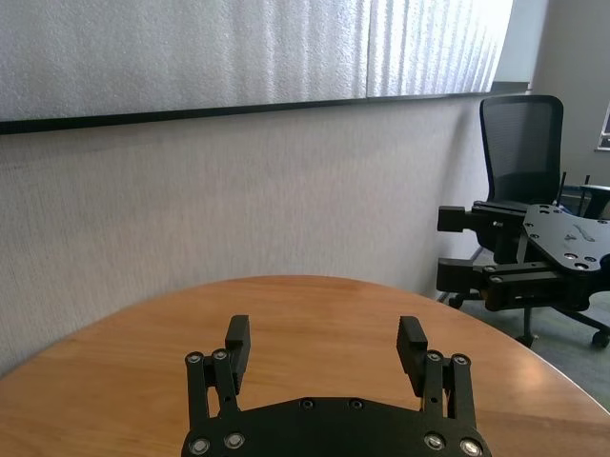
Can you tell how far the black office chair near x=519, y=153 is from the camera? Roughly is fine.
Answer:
1.6 meters
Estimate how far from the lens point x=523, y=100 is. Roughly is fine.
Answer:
1.5 meters
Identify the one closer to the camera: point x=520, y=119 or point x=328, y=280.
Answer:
point x=328, y=280
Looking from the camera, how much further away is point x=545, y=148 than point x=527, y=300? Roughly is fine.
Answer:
1.4 meters
